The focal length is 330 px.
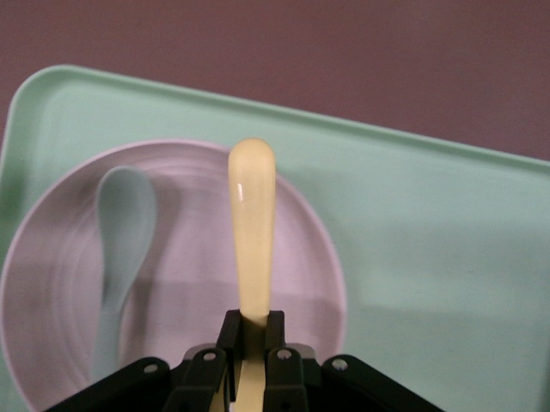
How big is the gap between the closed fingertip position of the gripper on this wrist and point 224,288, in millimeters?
50

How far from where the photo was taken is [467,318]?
0.213 m

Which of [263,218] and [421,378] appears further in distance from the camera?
[421,378]

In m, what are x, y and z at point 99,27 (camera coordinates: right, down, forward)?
(-0.116, -0.117, 0.215)

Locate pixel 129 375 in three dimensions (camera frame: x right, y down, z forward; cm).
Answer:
(-4.7, 5.4, 10.5)

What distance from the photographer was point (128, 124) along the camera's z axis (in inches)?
8.29

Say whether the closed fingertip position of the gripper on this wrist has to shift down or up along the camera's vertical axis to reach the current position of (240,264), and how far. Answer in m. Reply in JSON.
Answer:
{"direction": "up", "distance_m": 0.036}

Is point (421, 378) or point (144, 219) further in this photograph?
point (421, 378)

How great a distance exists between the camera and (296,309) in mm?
210

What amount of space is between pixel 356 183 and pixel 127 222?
140 millimetres

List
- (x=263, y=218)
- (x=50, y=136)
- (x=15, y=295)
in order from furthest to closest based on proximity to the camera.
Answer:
(x=50, y=136), (x=15, y=295), (x=263, y=218)

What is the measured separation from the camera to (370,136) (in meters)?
0.213

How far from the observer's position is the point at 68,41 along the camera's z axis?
215mm

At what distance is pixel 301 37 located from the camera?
0.705 feet

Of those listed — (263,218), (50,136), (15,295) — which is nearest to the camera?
(263,218)

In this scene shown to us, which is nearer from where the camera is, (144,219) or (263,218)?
(263,218)

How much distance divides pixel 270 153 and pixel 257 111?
9.5 cm

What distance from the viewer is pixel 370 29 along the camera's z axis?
8.47 inches

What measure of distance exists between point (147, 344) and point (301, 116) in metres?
0.172

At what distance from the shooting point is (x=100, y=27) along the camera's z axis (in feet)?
0.704

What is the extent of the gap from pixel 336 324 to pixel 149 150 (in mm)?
145

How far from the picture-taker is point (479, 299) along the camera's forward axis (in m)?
0.213

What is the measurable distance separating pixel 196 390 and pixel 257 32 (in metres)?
0.206

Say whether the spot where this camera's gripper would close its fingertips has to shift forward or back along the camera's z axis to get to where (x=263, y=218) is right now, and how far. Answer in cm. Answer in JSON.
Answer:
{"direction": "back", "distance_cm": 3.5}

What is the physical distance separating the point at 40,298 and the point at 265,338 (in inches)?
5.63

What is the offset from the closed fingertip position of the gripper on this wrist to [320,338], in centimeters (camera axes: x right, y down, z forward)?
(3.7, 2.0, 3.6)

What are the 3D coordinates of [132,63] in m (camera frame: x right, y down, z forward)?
(-0.094, -0.094, 0.214)
